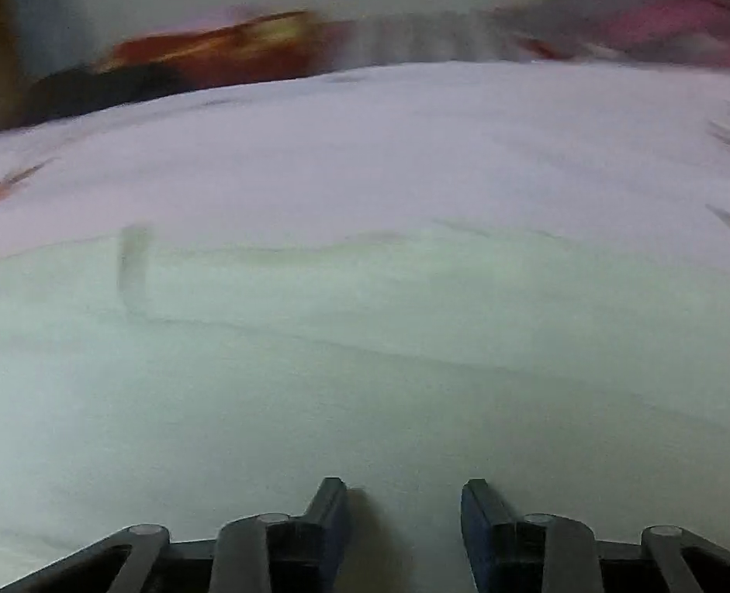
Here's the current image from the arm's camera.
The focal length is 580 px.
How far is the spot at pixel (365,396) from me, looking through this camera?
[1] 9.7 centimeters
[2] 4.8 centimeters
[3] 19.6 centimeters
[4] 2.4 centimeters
3
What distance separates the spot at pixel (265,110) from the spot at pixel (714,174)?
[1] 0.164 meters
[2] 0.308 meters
2
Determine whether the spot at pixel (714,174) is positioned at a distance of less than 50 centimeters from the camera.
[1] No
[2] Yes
2
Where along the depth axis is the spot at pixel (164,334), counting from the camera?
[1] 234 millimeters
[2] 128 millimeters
1
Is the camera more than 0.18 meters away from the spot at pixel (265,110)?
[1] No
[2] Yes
2
